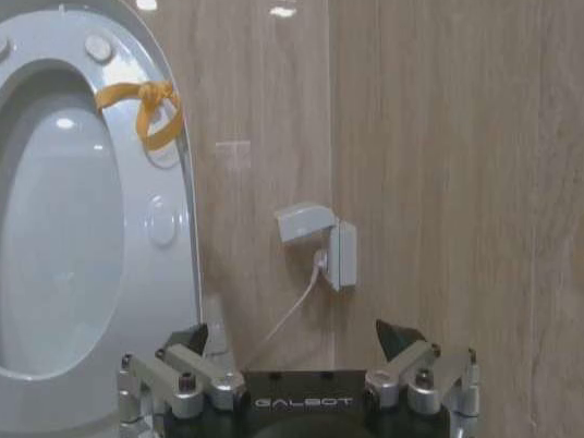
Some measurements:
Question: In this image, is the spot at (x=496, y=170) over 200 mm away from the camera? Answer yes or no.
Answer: yes

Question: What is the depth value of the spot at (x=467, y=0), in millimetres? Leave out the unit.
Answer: 390

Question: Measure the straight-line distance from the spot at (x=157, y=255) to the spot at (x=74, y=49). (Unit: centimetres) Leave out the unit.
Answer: 24.7

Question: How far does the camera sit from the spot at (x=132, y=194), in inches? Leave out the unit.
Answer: 16.5

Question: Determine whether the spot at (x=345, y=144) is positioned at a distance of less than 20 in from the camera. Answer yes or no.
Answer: no

